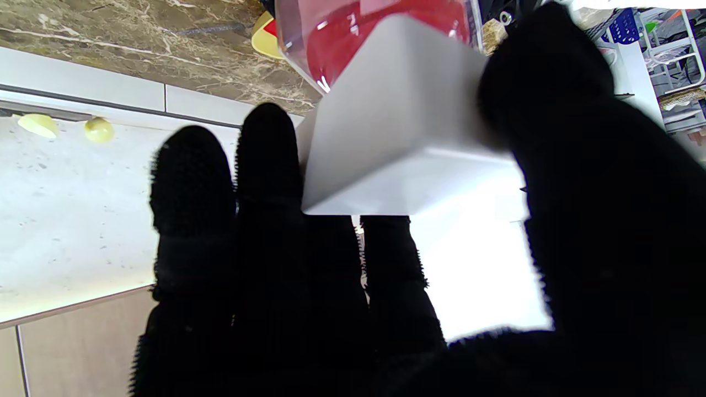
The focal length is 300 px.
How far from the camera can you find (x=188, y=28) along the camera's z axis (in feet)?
1.356

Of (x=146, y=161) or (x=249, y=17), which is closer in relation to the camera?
(x=249, y=17)

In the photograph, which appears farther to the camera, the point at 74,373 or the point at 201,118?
the point at 201,118

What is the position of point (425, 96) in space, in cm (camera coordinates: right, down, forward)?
(1.8, -2.2, 6.6)

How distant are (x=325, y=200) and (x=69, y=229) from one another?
1.852ft

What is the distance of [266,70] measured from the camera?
21.96 inches

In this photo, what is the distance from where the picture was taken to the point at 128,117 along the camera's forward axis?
1.821ft

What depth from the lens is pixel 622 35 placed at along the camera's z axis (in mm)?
1836

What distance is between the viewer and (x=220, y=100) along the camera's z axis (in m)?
0.659

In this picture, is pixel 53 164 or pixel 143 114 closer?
pixel 53 164

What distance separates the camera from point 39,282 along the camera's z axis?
0.419 m

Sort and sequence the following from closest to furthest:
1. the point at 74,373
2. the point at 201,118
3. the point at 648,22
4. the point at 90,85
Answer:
the point at 74,373, the point at 90,85, the point at 201,118, the point at 648,22

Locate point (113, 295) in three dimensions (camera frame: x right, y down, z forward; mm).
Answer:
(-371, 160, 483)

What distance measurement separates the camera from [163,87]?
573 mm

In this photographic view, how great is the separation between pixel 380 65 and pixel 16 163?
0.605 meters

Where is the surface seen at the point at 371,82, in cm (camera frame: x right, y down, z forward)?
(0.7, -2.9, 7.7)

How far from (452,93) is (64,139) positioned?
635 millimetres

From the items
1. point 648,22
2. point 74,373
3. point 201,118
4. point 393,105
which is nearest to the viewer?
point 393,105

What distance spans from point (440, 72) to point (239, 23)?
0.448m

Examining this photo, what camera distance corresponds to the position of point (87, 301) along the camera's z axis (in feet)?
1.489

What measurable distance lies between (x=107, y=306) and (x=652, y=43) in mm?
3307

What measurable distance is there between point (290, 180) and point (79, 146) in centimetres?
58.9

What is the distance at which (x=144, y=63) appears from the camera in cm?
46.5
